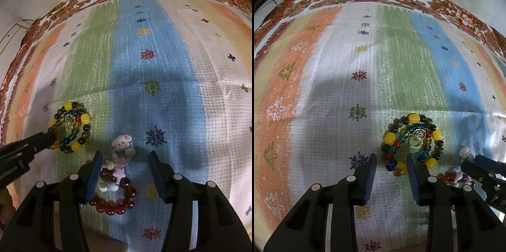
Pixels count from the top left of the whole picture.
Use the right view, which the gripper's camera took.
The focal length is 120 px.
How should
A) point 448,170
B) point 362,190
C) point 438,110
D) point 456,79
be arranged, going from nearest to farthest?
point 362,190 → point 448,170 → point 438,110 → point 456,79

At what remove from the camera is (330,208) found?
101 mm

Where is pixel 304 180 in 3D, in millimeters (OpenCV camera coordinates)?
(-89, 61, 106)

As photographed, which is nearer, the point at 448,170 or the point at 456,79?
the point at 448,170

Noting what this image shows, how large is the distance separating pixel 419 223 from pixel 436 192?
0.334 feet

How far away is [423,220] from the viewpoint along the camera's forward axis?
0.113 meters

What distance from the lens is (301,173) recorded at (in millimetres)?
108

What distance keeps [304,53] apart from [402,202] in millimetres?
281

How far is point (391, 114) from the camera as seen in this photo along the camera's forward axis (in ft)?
0.478

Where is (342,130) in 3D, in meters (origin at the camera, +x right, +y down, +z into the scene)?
(-0.044, 0.005, 0.132)

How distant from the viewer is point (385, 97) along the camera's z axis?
0.151 metres

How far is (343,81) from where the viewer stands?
0.150 meters

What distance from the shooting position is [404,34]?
203 millimetres

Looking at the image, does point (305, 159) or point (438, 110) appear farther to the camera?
point (438, 110)

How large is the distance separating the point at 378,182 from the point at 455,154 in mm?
116

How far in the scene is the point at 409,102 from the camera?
0.154 meters

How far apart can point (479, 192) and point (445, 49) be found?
12.64 inches
